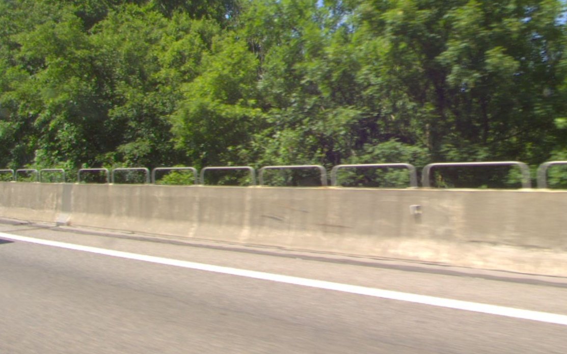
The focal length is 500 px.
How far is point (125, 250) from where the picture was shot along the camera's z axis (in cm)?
1039

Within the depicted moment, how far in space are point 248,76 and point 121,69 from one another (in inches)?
351

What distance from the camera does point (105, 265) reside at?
875cm

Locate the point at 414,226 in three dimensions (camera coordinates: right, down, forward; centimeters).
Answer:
(217, 79, 806)

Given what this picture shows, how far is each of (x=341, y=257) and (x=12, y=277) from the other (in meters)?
4.92

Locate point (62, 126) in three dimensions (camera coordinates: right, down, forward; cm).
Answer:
(-1171, -266, 2906)

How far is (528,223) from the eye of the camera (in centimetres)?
685

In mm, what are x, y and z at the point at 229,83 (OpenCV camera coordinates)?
(-2026, -3508, 19969)

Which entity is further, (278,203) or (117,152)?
(117,152)

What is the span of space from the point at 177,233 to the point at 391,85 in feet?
25.4

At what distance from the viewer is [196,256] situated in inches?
369

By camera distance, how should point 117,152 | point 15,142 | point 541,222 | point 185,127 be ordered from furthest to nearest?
point 15,142
point 117,152
point 185,127
point 541,222

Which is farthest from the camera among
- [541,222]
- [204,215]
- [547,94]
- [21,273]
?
[547,94]

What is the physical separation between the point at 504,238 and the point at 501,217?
29cm

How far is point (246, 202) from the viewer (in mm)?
10681

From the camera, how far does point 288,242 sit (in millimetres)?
9715

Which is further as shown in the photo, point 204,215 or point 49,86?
point 49,86

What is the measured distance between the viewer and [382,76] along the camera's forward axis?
15.4 m

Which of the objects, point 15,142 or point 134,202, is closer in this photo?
point 134,202

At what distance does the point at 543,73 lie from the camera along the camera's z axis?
1321 cm

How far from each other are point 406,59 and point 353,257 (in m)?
7.89

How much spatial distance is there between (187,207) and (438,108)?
764cm

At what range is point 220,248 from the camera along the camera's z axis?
10336 millimetres
